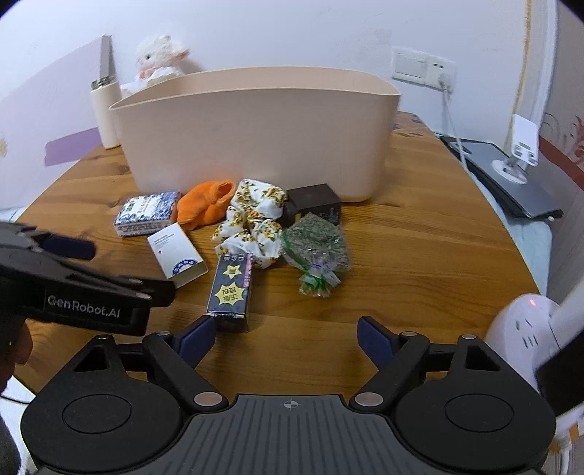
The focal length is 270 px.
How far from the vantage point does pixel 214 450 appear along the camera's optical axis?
4.0 cm

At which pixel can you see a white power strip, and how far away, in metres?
(518, 329), 0.130 metres

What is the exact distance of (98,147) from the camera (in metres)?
0.458

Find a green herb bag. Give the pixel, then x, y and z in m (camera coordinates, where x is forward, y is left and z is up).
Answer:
(316, 249), at (0.189, -0.018, 0.005)

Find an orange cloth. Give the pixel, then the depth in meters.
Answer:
[208,205], 0.239 meters

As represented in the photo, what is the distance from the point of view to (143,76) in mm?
482

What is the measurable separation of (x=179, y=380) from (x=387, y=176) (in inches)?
13.02

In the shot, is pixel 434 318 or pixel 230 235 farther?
pixel 230 235

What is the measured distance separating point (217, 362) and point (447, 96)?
76.2cm

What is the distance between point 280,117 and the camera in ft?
0.650

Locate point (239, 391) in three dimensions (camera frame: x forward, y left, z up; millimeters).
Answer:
(145, 30, -79)

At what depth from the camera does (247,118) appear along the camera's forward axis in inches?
7.84

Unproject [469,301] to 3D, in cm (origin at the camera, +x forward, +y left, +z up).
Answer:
(18.7, -14.7, -3.6)

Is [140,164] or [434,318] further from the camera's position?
[140,164]

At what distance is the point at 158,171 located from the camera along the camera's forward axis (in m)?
0.247

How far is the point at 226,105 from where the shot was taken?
0.624 ft

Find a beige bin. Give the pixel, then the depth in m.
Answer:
(256,138), 0.213 m

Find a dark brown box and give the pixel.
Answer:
[313,205]

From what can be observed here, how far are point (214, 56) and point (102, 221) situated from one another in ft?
1.810

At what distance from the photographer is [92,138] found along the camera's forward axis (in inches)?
23.84

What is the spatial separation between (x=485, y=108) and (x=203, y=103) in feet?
2.489

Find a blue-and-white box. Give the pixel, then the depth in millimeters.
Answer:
(145, 214), 234 millimeters

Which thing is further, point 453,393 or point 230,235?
point 230,235
